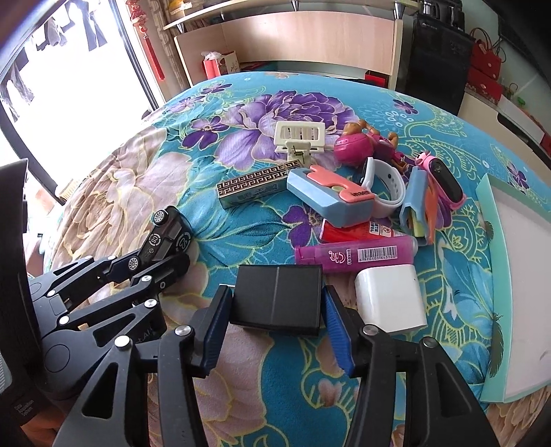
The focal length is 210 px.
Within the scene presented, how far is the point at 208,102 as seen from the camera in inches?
12.43

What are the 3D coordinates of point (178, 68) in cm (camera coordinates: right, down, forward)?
(-64.5, -112.7, 97.2)

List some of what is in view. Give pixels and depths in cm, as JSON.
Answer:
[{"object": "white charger block", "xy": [391, 303], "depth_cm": 10.5}, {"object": "patterned gold box", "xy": [255, 187], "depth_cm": 17.5}, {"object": "red tube", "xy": [362, 232], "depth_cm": 13.6}, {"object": "black plug adapter", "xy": [279, 297], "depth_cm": 11.2}, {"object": "pink doll", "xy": [358, 144], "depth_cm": 16.5}, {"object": "cream hair clip", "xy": [300, 138], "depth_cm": 19.2}]

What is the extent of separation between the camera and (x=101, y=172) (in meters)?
0.242

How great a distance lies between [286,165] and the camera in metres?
0.185

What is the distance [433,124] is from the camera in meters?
0.220

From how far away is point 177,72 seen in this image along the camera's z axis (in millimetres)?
994

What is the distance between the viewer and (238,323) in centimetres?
11.0

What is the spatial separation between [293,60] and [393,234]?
1.544 metres

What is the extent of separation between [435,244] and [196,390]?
21.8 centimetres

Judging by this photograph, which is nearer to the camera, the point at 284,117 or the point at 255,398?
the point at 255,398

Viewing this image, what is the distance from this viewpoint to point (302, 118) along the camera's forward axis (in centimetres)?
24.9

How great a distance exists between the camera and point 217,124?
0.258 m

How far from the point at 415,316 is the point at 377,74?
150.7cm

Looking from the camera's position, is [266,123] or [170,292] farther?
[266,123]

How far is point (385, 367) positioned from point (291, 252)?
0.351ft

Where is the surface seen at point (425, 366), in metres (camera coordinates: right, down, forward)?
(0.054, 0.047, 0.051)

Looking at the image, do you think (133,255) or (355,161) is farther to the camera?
(355,161)
